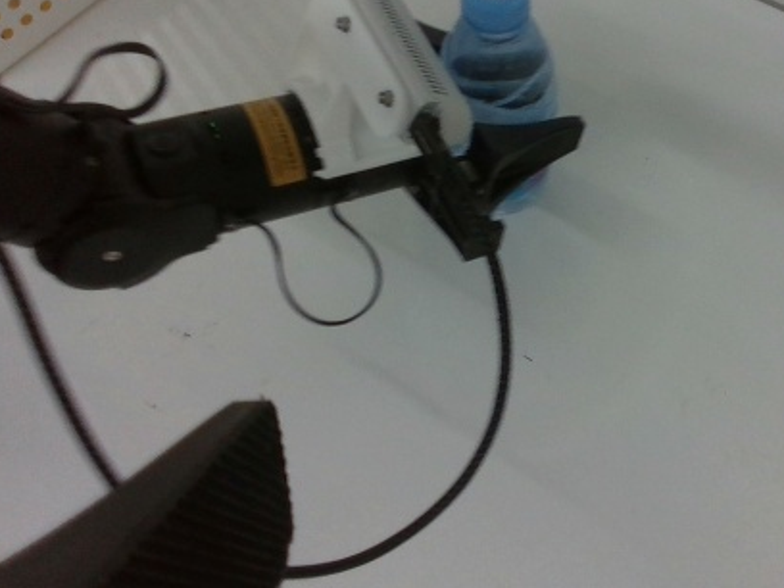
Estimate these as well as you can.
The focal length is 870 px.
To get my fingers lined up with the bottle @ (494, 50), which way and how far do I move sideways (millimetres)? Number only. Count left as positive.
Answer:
+26
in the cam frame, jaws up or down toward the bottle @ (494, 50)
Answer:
up
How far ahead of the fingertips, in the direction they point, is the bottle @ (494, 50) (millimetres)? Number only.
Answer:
337
